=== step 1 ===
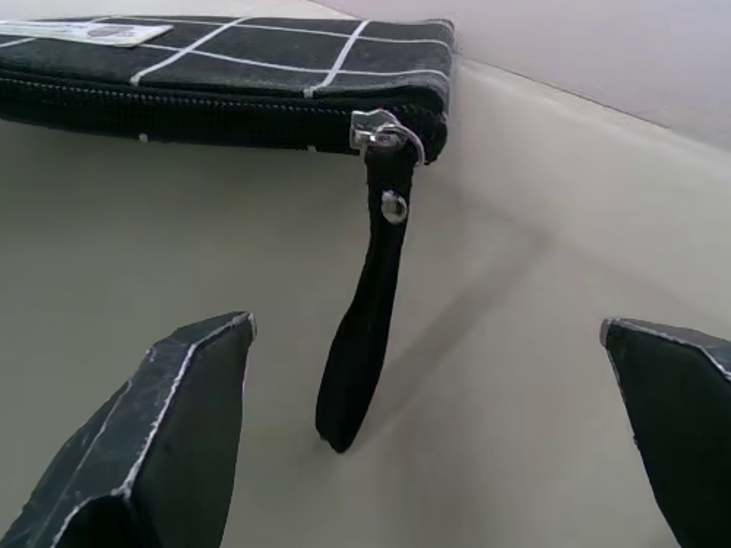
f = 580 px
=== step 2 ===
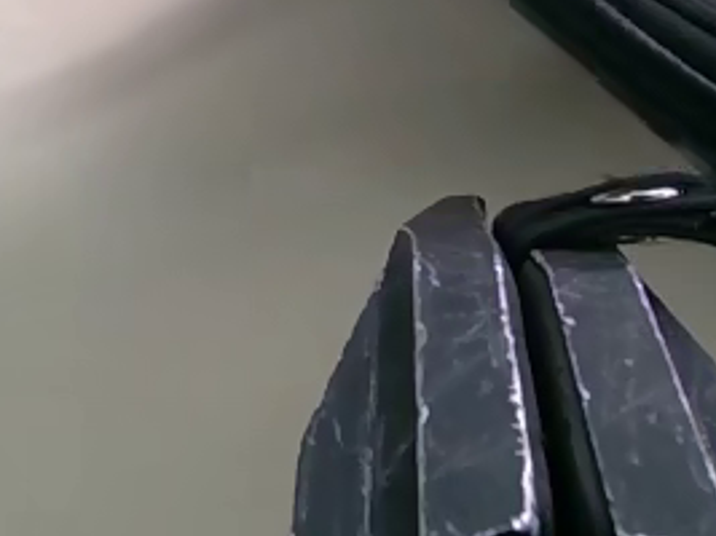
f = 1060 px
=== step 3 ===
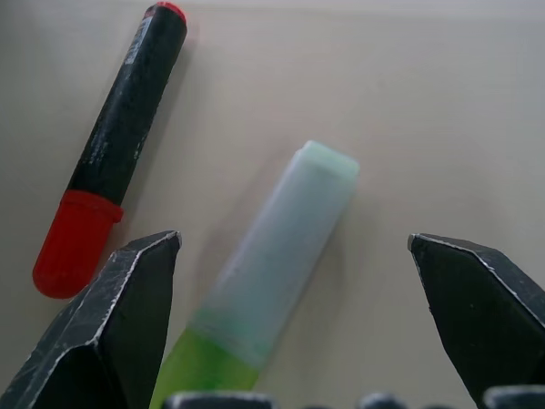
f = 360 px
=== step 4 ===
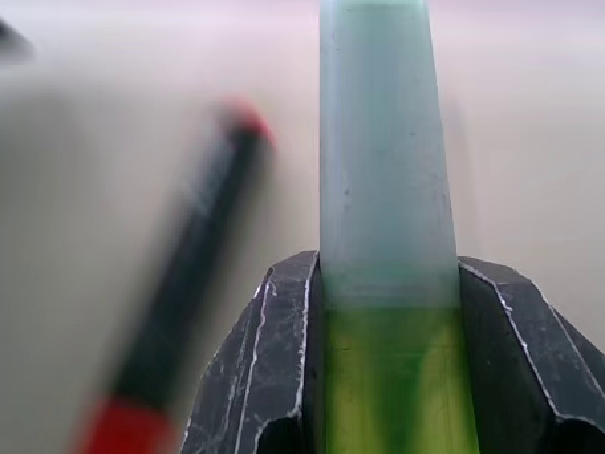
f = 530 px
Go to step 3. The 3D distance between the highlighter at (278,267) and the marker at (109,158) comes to 7 cm.
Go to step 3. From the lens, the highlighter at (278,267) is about 12 cm away.
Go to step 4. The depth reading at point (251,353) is 7 cm.
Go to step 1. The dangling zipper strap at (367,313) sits 13 cm from the camera.
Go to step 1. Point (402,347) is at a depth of 15 cm.
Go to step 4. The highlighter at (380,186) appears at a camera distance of 9 cm.
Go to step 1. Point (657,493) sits 8 cm from the camera.
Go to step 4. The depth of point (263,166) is 17 cm.
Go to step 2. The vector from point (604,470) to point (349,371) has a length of 2 cm.
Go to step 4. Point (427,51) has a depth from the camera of 11 cm.
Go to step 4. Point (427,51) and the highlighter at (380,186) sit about 3 cm from each other.
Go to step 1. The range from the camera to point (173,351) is 8 cm.
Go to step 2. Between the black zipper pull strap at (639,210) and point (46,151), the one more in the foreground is the black zipper pull strap at (639,210).
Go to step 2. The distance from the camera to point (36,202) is 18 cm.
